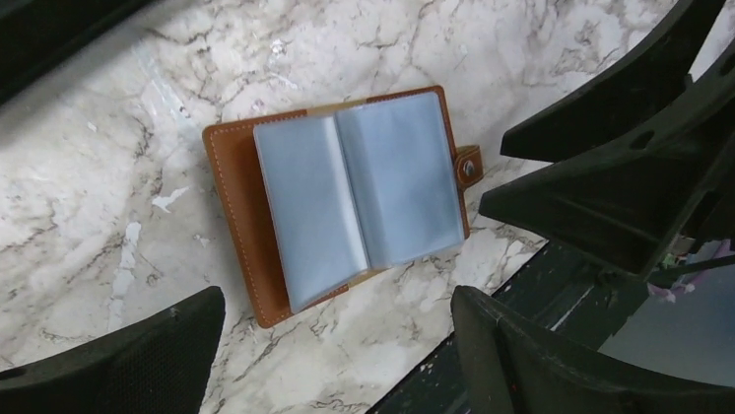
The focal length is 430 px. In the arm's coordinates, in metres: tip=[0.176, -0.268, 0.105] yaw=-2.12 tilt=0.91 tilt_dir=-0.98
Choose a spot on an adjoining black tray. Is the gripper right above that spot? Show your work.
Adjoining black tray: pixel (5, 38)
Going straight down, the gripper lands at: (269, 267)
Gap right in the picture ≈ -0.097 m
Gap up in the picture ≈ 0.087 m
Picture right, in the arm's axes = (cos(yaw), sin(yaw)) = (cos(-2.12), sin(-2.12)) = (-0.522, -0.853)
Picture up, in the arm's axes = (-sin(yaw), cos(yaw)) = (0.853, -0.522)
Move = gap right × picture right + gap up × picture up = -0.097 × (-0.522, -0.853) + 0.087 × (0.853, -0.522) = (0.125, 0.037) m
Target = tip + move = (0.176, -0.268) + (0.125, 0.037) = (0.301, -0.231) m
Distance to move = √(0.125² + 0.037²) = 0.130 m
Lined up (within 0.02 m)? 0.130 ≥ 0.02, so no
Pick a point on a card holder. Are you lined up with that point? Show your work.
Card holder: pixel (228, 137)
Going straight down, the gripper lands at: (269, 267)
Gap right in the picture ≈ -0.019 m
Gap up in the picture ≈ 0.064 m
Picture right, in the arm's axes = (cos(yaw), sin(yaw)) = (cos(-2.12), sin(-2.12)) = (-0.522, -0.853)
Picture up, in the arm's axes = (-sin(yaw), cos(yaw)) = (0.853, -0.522)
Move = gap right × picture right + gap up × picture up = -0.019 × (-0.522, -0.853) + 0.064 × (0.853, -0.522) = (0.065, -0.017) m
Target = tip + move = (0.176, -0.268) + (0.065, -0.017) = (0.241, -0.285) m
Distance to move = √(0.065² + (-0.017)²) = 0.067 m
Lined up (within 0.02 m)? 0.067 ≥ 0.02, so no
